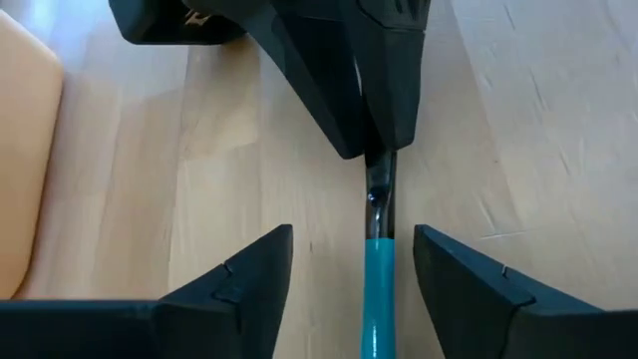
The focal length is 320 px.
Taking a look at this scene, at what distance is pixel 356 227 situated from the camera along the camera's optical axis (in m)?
0.12

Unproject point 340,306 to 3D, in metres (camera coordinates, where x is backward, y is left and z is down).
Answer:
(-0.110, -0.006, 0.042)

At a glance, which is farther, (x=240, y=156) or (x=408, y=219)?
(x=240, y=156)

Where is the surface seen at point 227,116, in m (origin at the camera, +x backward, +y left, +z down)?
(-0.154, 0.045, -0.032)

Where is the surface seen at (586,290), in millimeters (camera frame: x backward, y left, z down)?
(-88, -73, 30)

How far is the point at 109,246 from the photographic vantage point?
0.511 feet

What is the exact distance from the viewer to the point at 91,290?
151 mm

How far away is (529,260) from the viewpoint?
0.311 feet

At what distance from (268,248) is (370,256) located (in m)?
0.04

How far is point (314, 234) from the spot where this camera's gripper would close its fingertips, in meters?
0.02

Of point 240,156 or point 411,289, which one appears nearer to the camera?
point 411,289

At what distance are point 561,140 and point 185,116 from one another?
16.0cm

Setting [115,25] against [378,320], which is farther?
[115,25]

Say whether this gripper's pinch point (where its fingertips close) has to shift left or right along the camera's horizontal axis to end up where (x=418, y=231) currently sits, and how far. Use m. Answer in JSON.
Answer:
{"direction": "right", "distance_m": 0.020}

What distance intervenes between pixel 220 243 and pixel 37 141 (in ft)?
0.46

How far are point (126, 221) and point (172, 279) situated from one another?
44 mm

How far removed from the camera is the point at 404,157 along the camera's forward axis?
0.12m

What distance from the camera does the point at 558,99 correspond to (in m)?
0.10

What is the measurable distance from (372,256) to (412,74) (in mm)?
57

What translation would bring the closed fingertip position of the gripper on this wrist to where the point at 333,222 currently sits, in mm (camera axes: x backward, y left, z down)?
(-10, 6, -4)

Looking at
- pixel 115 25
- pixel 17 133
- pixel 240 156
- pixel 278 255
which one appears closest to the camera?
pixel 278 255

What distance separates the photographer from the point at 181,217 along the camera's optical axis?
14.5 cm

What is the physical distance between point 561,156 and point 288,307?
0.10 metres

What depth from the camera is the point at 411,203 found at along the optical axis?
0.11 m

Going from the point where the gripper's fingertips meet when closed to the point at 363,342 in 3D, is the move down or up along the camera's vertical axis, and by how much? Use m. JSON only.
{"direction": "down", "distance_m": 0.029}

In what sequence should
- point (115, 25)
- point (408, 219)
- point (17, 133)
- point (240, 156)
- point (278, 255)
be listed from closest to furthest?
point (278, 255)
point (408, 219)
point (240, 156)
point (17, 133)
point (115, 25)

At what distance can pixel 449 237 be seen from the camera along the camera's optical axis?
0.09m
